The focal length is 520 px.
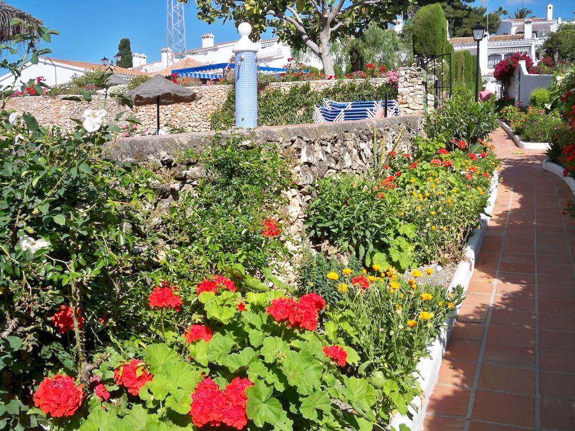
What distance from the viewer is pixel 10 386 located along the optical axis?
7.52ft

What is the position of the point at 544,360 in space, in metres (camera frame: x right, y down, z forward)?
(1.95, 1.10, 3.92)

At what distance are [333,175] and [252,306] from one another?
3.35m

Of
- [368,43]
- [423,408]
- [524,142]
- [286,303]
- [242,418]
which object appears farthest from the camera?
[368,43]

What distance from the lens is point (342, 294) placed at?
4211 millimetres

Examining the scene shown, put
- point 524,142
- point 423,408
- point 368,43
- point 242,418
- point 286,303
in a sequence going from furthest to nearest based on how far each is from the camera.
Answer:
point 368,43 → point 524,142 → point 423,408 → point 286,303 → point 242,418

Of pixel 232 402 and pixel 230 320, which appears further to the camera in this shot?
pixel 230 320

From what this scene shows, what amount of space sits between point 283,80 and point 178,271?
1472 centimetres

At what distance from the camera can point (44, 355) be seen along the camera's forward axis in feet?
7.73

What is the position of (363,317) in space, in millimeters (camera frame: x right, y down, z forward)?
(510, 692, 3488)

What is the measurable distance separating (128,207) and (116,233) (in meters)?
0.33

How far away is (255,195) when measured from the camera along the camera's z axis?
4066 millimetres

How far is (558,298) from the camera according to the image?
16.5 feet

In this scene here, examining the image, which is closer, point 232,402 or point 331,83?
point 232,402

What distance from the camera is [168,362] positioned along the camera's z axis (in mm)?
2480

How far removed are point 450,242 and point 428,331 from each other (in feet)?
7.47

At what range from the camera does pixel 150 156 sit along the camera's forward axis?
368 centimetres

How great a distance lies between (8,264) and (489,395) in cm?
306

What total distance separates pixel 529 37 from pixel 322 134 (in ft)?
182

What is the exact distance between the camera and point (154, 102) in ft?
59.5

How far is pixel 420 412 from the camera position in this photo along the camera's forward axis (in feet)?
10.6

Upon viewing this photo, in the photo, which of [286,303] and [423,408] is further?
[423,408]

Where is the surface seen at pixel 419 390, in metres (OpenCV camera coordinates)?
(0.80, 1.06, 3.13)
